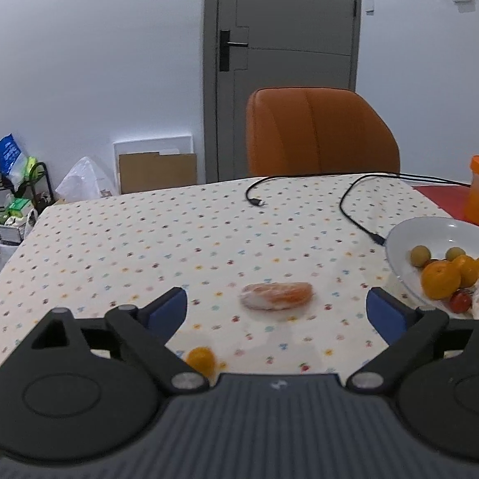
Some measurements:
Q: Explaining to a person looking back at the camera: is the small orange near column 200, row 359 on their right or left relative to the peeled segment?
1) right 2) left
A: 1
Q: From the camera's view, which of left or right makes the statement 'the small orange near column 200, row 359 lies to the ___ of the peeled segment' true?
1) left 2) right
A: 1
Q: To put the plate near column 452, row 231 dead centre, is aiming the camera a bit more to the left the correct fix?
1) no 2) yes
A: 1
